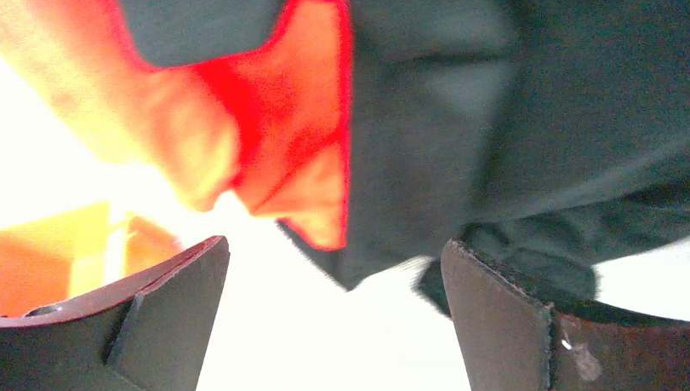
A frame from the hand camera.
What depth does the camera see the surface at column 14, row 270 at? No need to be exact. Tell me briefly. Depth: 0.28 m.
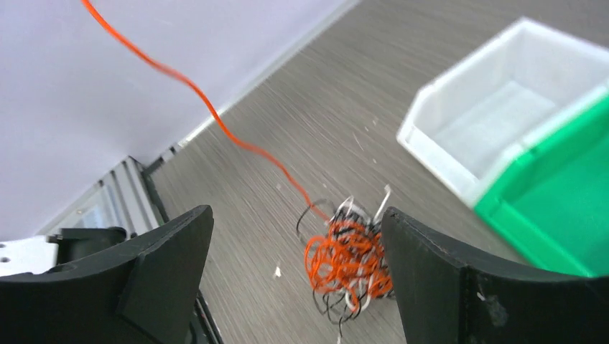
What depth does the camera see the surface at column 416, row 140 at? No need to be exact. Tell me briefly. Depth: 0.36 m.
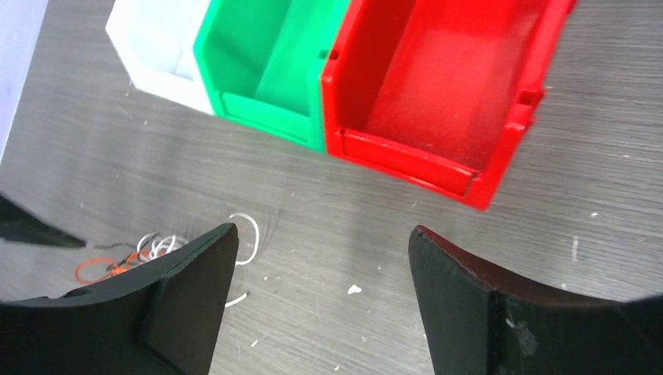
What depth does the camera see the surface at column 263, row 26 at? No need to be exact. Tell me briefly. Depth: 0.31 m.
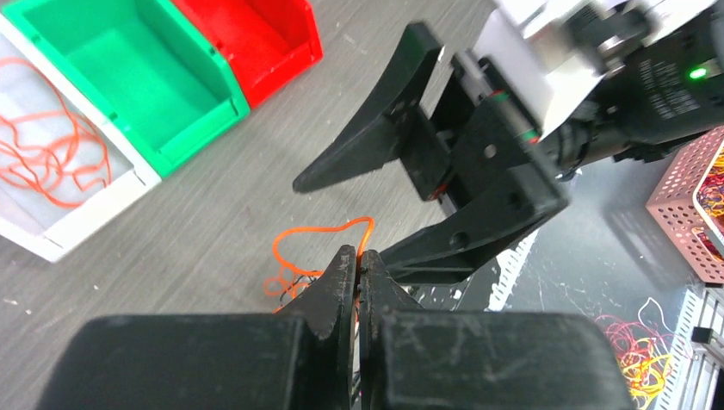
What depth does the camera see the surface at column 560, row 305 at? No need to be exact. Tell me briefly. Depth: 0.57 m.
